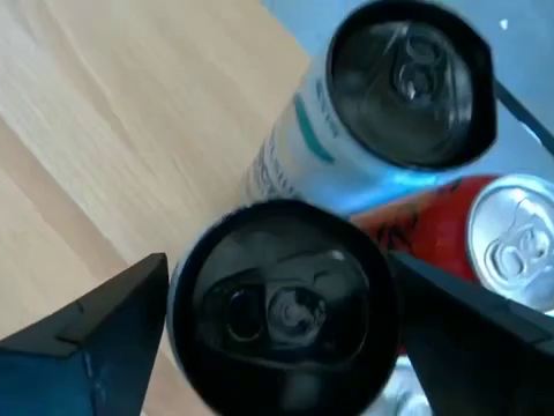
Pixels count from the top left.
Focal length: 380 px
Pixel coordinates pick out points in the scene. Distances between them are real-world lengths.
Operator: From the point at column 552, row 197, how far is the point at column 423, row 165? No need to be exact.
Robot: 3 inches.
Operator: From the point at column 109, row 361, how far is the point at column 156, row 22? No need to be exact.
Robot: 10 inches.
Operator: From the point at column 242, row 250, how far is the point at column 114, row 156? No need to be exact.
Robot: 7 inches.
Operator: I want to know how far the point at column 423, row 165 is from the camera. No need to be exact.
Robot: 4 inches.
Operator: From where the camera is, is the point at column 114, row 156 the more distant one compared to the point at column 552, row 197? Write 1 for yes and 0 for no.
Robot: 1
Operator: Say the depth of the point at column 465, row 287. No need to be exact.
Robot: 3 inches.
Operator: Please report how much more distance separates the camera from the point at column 156, row 22 than from the point at column 242, row 250. No need to be exact.
Robot: 7 inches.
